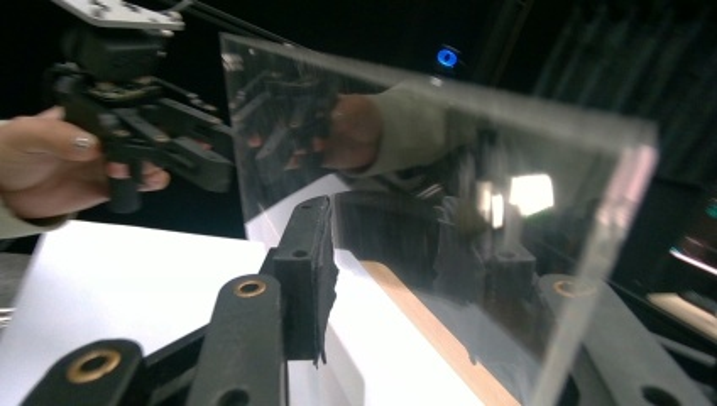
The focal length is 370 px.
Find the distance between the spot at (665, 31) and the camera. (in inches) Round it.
Looks like 59in.
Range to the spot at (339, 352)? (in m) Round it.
0.46m or so.
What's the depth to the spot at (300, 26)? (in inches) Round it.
46in or so.
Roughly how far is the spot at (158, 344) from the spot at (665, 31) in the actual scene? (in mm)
About 2018mm.
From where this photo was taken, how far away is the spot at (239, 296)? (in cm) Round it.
It's roughly 7cm from the lens.
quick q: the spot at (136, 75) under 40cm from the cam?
Yes.
